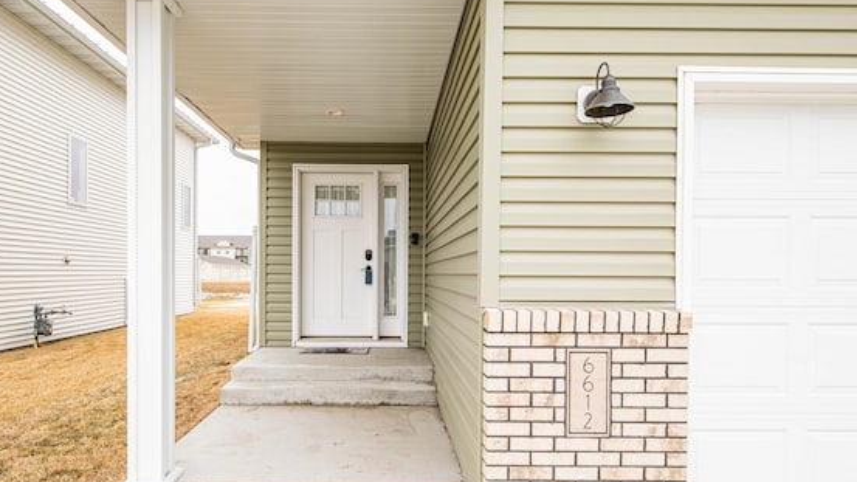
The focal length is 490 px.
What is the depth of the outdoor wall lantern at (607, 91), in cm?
190.6
